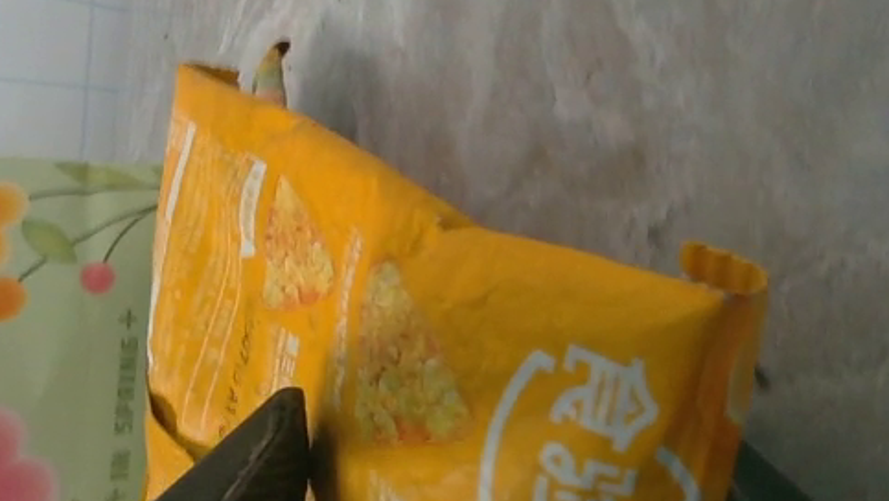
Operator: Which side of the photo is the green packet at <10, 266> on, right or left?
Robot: left
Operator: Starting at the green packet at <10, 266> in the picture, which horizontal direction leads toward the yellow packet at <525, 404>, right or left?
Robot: right
